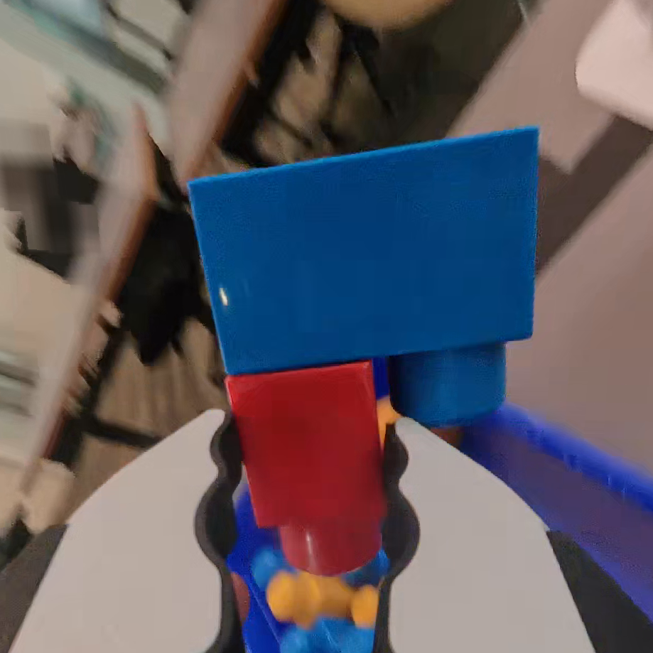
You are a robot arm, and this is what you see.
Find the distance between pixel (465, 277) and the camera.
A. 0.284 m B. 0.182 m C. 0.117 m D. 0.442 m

C.

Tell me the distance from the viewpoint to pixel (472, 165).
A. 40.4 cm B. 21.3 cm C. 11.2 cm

C.

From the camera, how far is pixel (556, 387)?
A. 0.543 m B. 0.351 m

B.

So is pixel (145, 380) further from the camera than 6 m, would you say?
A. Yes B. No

B.

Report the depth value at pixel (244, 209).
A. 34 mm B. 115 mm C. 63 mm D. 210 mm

B.

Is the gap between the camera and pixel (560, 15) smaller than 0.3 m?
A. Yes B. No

B.

